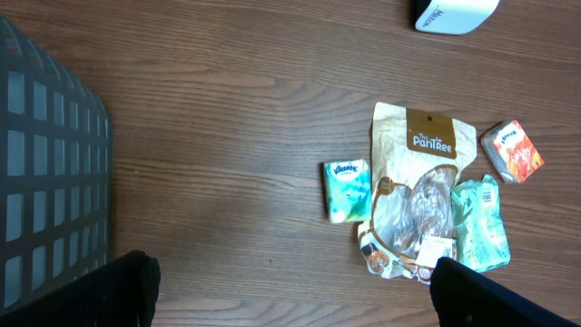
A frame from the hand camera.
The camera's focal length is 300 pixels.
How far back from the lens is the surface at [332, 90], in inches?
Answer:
15.5 inches
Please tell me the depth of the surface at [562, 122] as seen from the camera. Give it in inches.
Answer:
17.5 inches
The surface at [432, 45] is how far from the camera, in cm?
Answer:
41.7 centimeters
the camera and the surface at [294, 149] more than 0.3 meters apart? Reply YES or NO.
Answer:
YES
